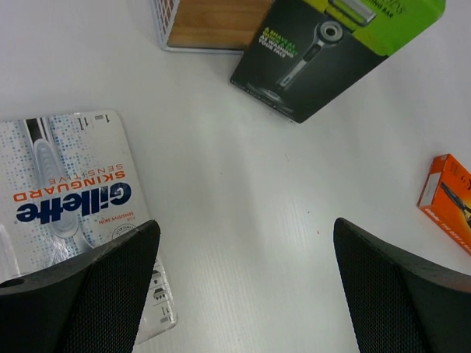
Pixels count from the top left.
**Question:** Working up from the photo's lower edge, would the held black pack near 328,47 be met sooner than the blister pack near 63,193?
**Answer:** no

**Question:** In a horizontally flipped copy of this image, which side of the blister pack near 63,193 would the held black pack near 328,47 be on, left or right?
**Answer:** left

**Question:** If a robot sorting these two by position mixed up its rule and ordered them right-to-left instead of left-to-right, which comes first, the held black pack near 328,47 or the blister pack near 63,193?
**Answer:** the held black pack

